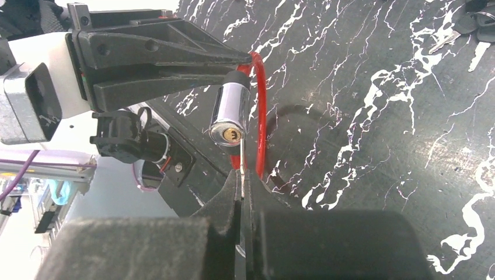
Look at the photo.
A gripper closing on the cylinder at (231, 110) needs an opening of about 2.2 centimetres.
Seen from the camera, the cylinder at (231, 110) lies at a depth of 16.2 centimetres.
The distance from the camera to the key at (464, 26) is 27.1 centimetres.
